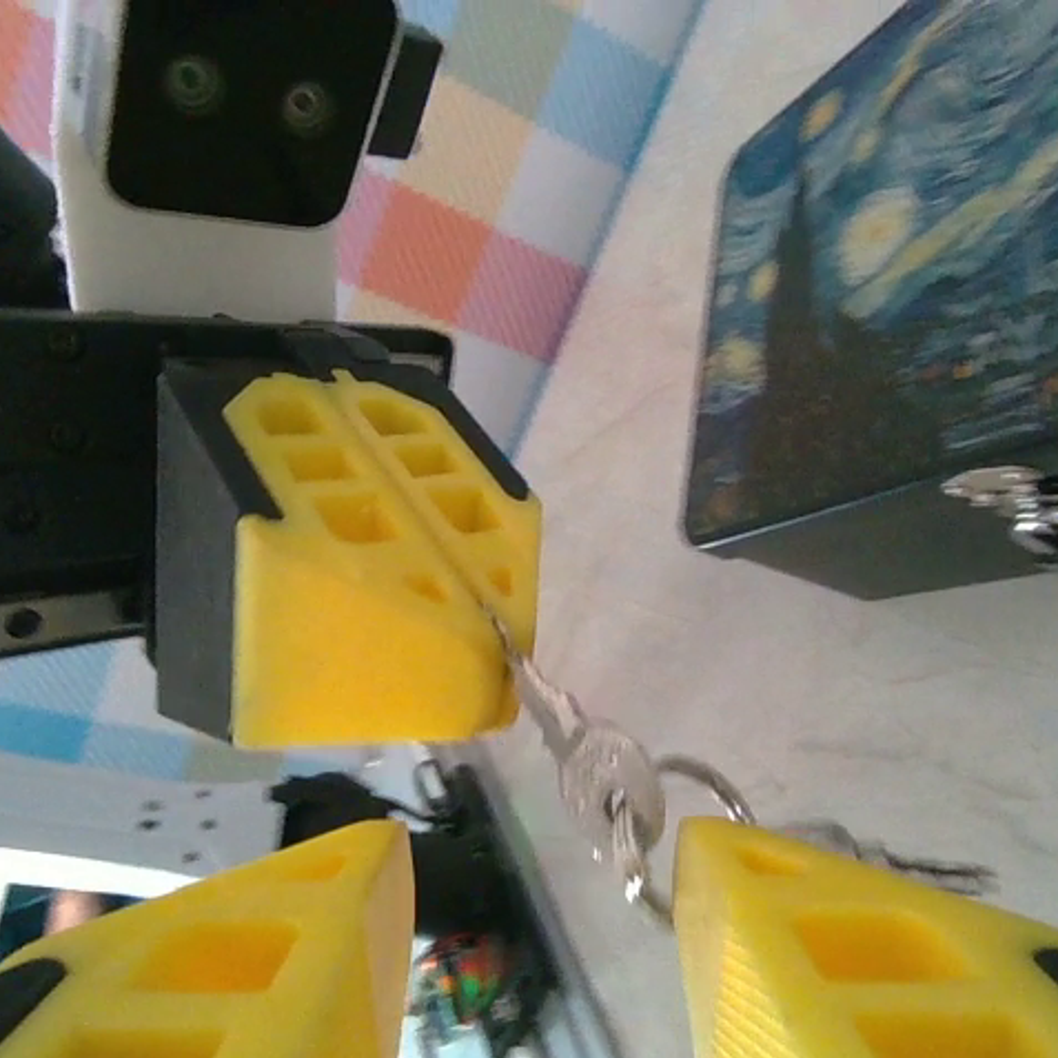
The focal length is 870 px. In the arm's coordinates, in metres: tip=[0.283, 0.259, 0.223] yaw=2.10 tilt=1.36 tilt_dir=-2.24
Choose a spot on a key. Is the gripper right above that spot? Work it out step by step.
Key: at (577, 755)
Going straight down, the gripper lands at: (628, 880)
Offset right in the image ≈ -0.002 m
Offset up in the image ≈ 0.015 m
Image right, in the arm's axes = (cos(yaw), sin(yaw)) = (cos(2.10), sin(2.10)) = (-0.505, 0.863)
Image up, in the arm's axes = (-sin(yaw), cos(yaw)) = (-0.863, -0.505)
Move = offset right · image right + offset up · image up = -0.002 · (-0.505, 0.863) + 0.015 · (-0.863, -0.505) = (-0.012, -0.009) m
Goal = tip + move = (0.283, 0.259) + (-0.012, -0.009) = (0.271, 0.250) m
Length of the move = √((-0.012)² + (-0.009)²) = 0.015 m
Lined up (within 0.02 m)? 0.015 < 0.02, so yes
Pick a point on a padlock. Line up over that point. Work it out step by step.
Padlock: at (1036, 515)
Going straight down, the gripper lands at: (628, 880)
Offset right in the image ≈ -0.002 m
Offset up in the image ≈ 0.115 m
Image right, in the arm's axes = (cos(yaw), sin(yaw)) = (cos(2.10), sin(2.10)) = (-0.505, 0.863)
Image up, in the arm's axes = (-sin(yaw), cos(yaw)) = (-0.863, -0.505)
Move = offset right · image right + offset up · image up = -0.002 · (-0.505, 0.863) + 0.115 · (-0.863, -0.505) = (-0.098, -0.060) m
Goal = tip + move = (0.283, 0.259) + (-0.098, -0.060) = (0.185, 0.199) m
Length of the move = √((-0.098)² + (-0.060)²) = 0.115 m
Lined up to begin with (within 0.02 m)? 0.115 ≥ 0.02, so no
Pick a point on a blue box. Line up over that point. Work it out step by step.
Blue box: at (983, 267)
Going straight down, the gripper lands at: (628, 880)
Offset right in the image ≈ 0.026 m
Offset up in the image ≈ 0.168 m
Image right, in the arm's axes = (cos(yaw), sin(yaw)) = (cos(2.10), sin(2.10)) = (-0.505, 0.863)
Image up, in the arm's axes = (-sin(yaw), cos(yaw)) = (-0.863, -0.505)
Move = offset right · image right + offset up · image up = 0.026 · (-0.505, 0.863) + 0.168 · (-0.863, -0.505) = (-0.158, -0.062) m
Goal = tip + move = (0.283, 0.259) + (-0.158, -0.062) = (0.125, 0.197) m
Length of the move = √((-0.158)² + (-0.062)²) = 0.170 m
Lined up to begin with (within 0.02 m)? 0.170 ≥ 0.02, so no
